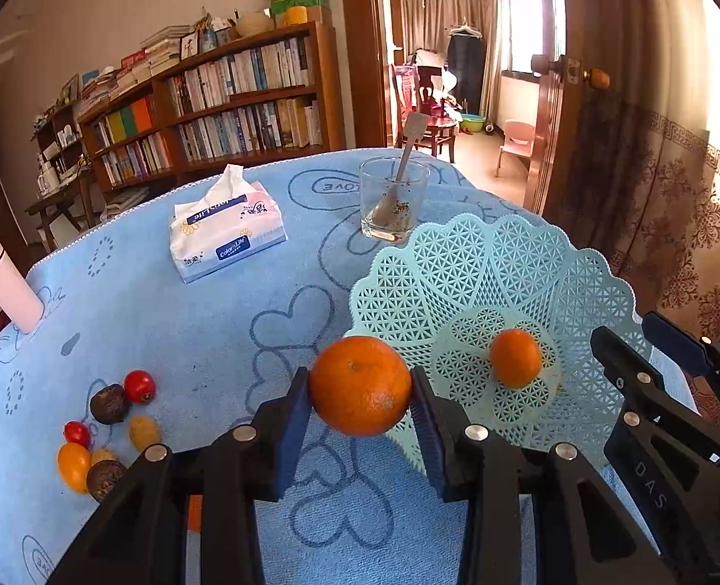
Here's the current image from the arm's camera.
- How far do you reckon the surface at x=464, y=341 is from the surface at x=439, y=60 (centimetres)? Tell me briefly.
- Somewhere around 489.0 cm.
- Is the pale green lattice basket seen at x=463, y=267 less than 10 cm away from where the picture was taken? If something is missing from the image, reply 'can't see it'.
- No.
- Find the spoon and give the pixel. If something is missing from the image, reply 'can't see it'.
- x=394, y=200
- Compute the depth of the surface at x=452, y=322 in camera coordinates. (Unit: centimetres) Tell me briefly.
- About 23.6 cm.
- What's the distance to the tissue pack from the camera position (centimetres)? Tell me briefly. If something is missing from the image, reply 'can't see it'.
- Roughly 29.0 cm.
